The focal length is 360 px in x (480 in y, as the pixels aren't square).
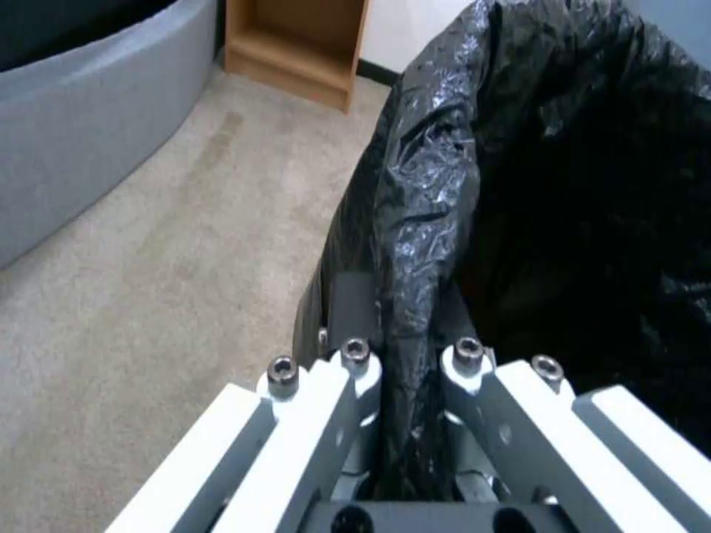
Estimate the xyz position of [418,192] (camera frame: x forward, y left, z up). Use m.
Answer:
(0.112, -0.019, 0.017)

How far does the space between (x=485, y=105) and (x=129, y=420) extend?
47.6 cm

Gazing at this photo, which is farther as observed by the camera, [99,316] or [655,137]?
[99,316]

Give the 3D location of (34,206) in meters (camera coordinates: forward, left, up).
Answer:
(0.526, 0.474, 0.064)

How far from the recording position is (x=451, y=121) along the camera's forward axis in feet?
0.40

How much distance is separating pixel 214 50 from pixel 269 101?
0.20 meters

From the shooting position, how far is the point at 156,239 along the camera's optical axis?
0.63 metres

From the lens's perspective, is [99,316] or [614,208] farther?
[99,316]

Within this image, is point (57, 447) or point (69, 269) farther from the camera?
point (69, 269)

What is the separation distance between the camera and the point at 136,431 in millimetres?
432

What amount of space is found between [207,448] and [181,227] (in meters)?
0.66

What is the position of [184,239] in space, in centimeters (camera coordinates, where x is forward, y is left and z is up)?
(64.4, 30.7, 3.5)

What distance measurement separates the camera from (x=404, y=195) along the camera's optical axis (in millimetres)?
113

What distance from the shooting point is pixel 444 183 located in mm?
112

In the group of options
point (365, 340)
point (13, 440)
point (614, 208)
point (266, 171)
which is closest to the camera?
point (365, 340)

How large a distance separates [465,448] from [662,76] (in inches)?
6.38

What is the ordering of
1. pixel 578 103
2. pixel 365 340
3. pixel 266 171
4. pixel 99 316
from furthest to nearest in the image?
1. pixel 266 171
2. pixel 99 316
3. pixel 578 103
4. pixel 365 340

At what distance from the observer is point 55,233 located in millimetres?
573

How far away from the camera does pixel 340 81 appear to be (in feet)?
3.73

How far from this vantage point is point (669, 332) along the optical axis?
0.692 ft

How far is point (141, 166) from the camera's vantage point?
727 mm

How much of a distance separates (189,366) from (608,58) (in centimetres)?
51.6

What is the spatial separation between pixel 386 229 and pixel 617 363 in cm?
20.4
